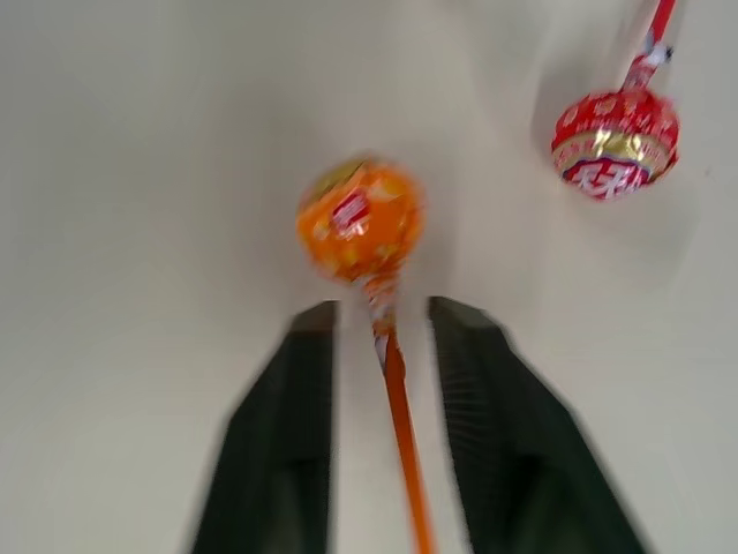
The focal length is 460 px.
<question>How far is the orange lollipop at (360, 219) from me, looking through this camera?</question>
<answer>Around 9.3 cm</answer>
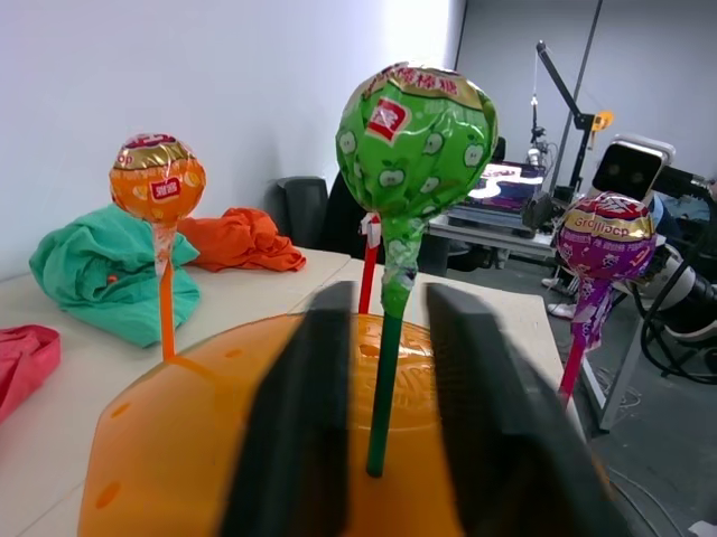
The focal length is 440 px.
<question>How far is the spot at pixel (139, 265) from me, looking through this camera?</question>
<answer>Around 60.2 cm</answer>
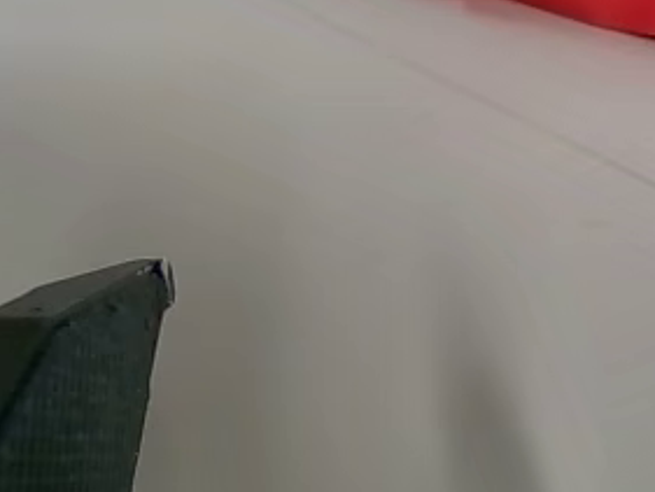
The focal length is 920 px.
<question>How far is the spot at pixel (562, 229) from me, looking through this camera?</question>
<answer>Around 25.8 cm</answer>
